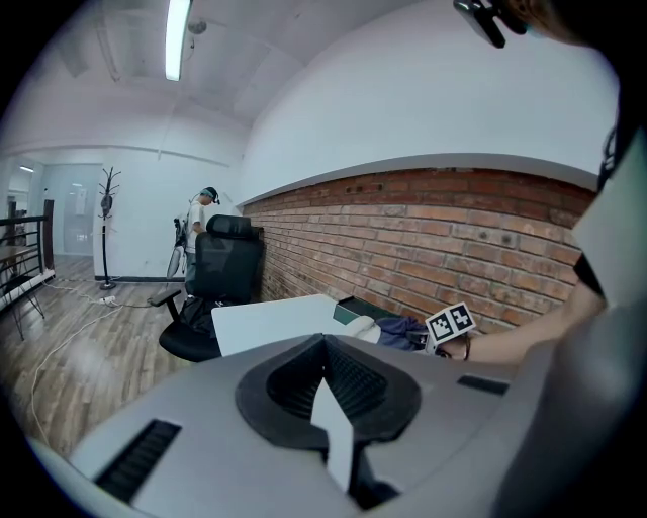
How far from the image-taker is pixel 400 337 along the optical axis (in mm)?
413

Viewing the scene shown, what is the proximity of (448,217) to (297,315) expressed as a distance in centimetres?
72.0

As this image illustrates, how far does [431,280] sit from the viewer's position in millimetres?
506

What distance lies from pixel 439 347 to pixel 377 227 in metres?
0.542

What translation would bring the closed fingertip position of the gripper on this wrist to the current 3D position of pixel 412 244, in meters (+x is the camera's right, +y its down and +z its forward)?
(0.355, -0.110, 0.454)

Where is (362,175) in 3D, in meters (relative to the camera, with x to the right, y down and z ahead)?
(0.210, -0.444, 0.745)

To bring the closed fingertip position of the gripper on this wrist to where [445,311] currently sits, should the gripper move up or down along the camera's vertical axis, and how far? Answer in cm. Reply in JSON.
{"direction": "down", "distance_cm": 6.2}

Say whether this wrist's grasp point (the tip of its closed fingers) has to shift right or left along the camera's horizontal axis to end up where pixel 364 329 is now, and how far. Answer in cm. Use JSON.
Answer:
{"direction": "right", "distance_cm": 12.7}

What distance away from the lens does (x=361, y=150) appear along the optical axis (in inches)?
22.91

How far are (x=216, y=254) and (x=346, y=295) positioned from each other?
95.5cm

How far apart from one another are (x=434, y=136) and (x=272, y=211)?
149.6 centimetres

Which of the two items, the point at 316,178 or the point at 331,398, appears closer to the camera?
the point at 331,398

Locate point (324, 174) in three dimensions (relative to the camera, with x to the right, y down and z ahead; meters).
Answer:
(0.004, -0.461, 0.776)

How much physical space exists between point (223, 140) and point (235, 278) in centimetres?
273.5

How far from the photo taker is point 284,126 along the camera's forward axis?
1.188 meters

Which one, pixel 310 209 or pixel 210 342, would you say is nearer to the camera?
pixel 210 342

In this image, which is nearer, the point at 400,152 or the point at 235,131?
the point at 400,152

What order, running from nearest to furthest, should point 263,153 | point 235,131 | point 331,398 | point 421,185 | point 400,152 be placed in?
point 331,398 → point 400,152 → point 421,185 → point 263,153 → point 235,131

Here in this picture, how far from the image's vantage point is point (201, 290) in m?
0.925

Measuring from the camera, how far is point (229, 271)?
3.302ft

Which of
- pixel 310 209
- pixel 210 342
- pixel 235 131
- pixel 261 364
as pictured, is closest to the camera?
pixel 261 364

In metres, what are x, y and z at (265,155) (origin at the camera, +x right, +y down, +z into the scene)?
(-0.654, -1.168, 1.475)

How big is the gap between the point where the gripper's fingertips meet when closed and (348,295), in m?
0.708

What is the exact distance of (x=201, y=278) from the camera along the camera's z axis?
36.82 inches

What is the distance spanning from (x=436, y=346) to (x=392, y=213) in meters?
0.537

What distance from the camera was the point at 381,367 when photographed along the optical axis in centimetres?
6.4

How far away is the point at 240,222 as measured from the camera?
1.087 meters
